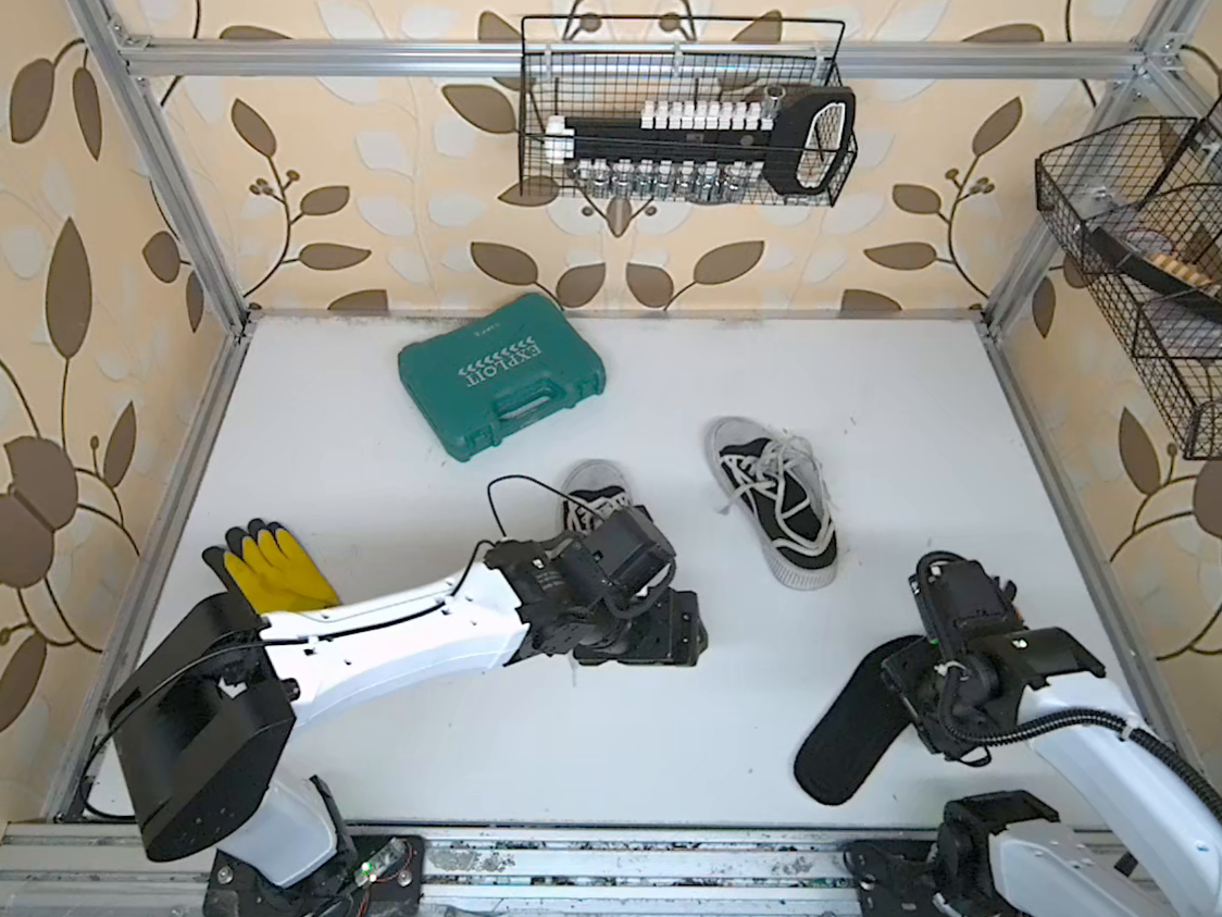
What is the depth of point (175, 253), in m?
1.119
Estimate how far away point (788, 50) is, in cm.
92.8
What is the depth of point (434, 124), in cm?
101.8
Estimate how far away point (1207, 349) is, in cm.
75.7
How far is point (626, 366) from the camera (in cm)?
117.9
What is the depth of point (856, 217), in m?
1.134
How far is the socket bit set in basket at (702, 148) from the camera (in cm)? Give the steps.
Physical size ≈ 10.7 cm
Edge pixels: (702, 100), (702, 197)
Apparent size = 197 - 100 = 97 px
Focal length ≈ 800 px
Distance from the camera = focal length * physical size / apparent size = 800 * 10.7 / 97 = 88.2 cm
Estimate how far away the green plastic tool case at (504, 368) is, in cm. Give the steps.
Physical size ≈ 24.8 cm
Edge pixels: (426, 407), (581, 330)
Apparent size = sqrt((581 - 426)^2 + (407 - 330)^2) = 173 px
Distance from the camera = focal length * physical size / apparent size = 800 * 24.8 / 173 = 114.7 cm
